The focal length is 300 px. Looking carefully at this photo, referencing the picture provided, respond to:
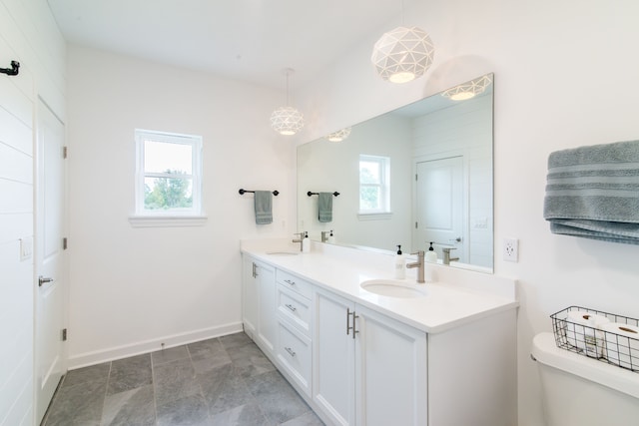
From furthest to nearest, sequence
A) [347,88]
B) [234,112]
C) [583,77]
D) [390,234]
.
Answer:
[234,112], [347,88], [390,234], [583,77]

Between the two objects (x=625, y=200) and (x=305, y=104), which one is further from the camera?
(x=305, y=104)

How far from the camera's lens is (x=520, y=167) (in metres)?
1.48

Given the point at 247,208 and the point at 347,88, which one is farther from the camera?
the point at 247,208

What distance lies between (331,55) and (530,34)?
164cm

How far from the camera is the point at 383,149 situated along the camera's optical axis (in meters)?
2.31

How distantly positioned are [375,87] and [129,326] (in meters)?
2.99

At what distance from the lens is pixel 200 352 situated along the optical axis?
275 centimetres

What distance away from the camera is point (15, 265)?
1387 mm

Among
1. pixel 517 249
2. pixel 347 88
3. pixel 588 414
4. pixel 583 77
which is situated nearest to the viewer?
pixel 588 414

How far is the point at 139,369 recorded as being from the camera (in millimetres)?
2467

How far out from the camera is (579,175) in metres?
1.19

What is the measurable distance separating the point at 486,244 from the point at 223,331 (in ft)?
8.70

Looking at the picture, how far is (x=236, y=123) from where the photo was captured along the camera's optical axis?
3.19m

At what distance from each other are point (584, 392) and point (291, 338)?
164 cm

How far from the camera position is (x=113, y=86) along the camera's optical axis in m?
2.62

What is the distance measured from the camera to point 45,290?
76.9 inches

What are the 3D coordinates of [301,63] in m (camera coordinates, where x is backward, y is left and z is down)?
(-2.82, 0.17, -1.42)

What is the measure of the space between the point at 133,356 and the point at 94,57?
263 cm

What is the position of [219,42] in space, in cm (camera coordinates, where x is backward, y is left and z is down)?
(-246, 83, -141)

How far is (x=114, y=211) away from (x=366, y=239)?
222 cm

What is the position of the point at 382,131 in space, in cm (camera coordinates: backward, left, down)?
(-229, -49, -63)
